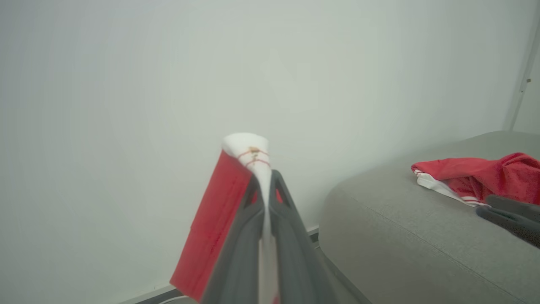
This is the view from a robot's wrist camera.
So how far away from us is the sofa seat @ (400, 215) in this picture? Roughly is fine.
I'd estimate 17in.
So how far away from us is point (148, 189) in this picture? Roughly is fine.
I'd estimate 20in.
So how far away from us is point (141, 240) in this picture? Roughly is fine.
I'd estimate 22in.
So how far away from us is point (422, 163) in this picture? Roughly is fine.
I'd estimate 20in.
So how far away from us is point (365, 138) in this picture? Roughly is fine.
I'd estimate 30in.
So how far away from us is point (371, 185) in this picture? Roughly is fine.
I'd estimate 21in.
